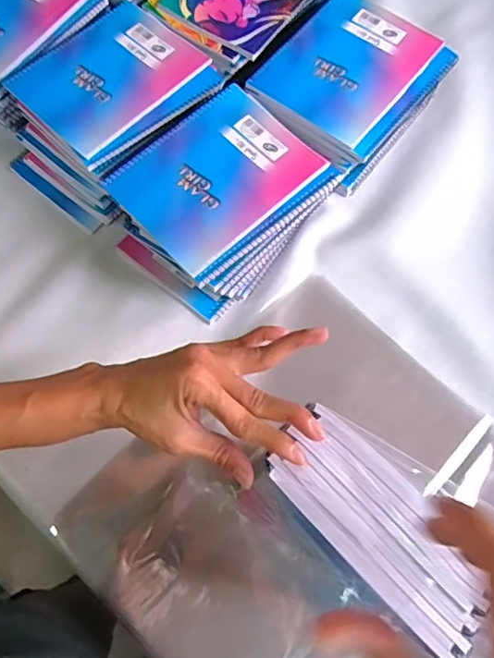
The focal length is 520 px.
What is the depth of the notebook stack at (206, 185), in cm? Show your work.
Endpoints: (151, 252), (294, 134)
True size ≈ 21.2 cm
Apparent size = √((294 − 151)² + (252 − 134)²) = 185 px
Depth = focal length × true size / apparent size = 520 × 21.2 / 185 = 59.6 cm
